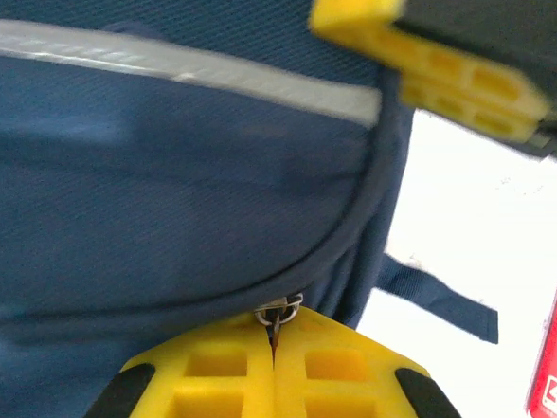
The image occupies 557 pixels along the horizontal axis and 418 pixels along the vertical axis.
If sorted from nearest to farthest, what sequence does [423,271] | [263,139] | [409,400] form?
[409,400] < [263,139] < [423,271]

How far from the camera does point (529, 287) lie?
0.955ft

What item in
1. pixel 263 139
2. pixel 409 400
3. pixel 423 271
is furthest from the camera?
pixel 423 271

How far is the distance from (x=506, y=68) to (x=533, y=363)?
29.6 centimetres

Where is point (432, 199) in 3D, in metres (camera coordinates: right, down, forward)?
(0.113, -0.007, 0.274)

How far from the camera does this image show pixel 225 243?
7.2 cm

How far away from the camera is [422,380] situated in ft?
0.195

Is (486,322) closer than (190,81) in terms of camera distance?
No

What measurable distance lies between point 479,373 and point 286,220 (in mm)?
253

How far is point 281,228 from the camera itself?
74 mm

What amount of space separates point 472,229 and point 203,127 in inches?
10.47

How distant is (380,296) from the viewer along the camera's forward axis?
24.0 cm

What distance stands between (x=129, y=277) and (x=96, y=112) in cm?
3.3

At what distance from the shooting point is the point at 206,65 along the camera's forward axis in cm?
7.4

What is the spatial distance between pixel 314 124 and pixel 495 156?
29.1cm

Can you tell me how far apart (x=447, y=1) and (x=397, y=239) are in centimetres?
20.5

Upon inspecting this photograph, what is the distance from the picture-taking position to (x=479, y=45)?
0.062m

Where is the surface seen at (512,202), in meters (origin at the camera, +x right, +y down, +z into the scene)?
(0.191, -0.005, 0.305)

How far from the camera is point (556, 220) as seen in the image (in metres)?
0.320

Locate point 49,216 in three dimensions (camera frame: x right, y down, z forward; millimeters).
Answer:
(-44, 1, 70)

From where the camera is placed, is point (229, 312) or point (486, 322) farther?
point (486, 322)

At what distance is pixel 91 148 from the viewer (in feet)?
0.234

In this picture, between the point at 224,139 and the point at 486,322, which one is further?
the point at 486,322
